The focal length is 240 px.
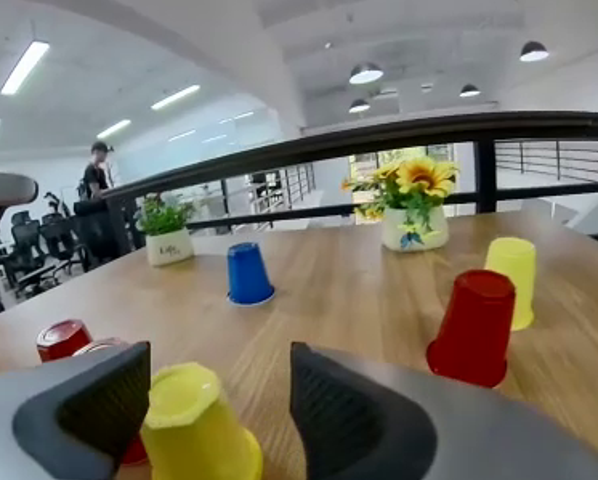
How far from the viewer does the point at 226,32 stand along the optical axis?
6.947ft

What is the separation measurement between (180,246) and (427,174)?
550 millimetres

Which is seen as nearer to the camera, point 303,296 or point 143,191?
point 303,296

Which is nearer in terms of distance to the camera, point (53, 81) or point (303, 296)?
point (303, 296)

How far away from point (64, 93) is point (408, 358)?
209.06 inches

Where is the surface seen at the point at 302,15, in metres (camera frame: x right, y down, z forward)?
(0.312, -3.582, 3.142)

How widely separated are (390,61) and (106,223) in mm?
5912

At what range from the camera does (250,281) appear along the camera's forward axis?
13.27 inches

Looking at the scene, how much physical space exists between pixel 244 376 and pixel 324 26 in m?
5.034

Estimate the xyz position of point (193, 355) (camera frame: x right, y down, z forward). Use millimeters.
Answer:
(-109, 130, 235)

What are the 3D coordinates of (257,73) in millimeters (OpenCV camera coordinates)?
(-466, -2392, 3028)

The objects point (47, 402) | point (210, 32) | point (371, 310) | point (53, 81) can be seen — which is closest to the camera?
point (47, 402)

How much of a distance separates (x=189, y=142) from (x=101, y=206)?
3466 mm

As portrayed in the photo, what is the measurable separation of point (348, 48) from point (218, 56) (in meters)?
3.422

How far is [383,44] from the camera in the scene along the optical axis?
416.3 centimetres

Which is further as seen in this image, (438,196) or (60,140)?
(60,140)

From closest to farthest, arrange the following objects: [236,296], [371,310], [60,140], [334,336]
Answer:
[334,336]
[371,310]
[236,296]
[60,140]

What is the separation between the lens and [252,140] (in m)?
4.990

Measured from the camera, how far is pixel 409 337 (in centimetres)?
24.6

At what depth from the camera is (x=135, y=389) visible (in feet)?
0.213

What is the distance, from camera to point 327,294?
349mm

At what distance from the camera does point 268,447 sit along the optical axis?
14.3 cm

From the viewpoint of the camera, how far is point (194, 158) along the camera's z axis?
4.807 m
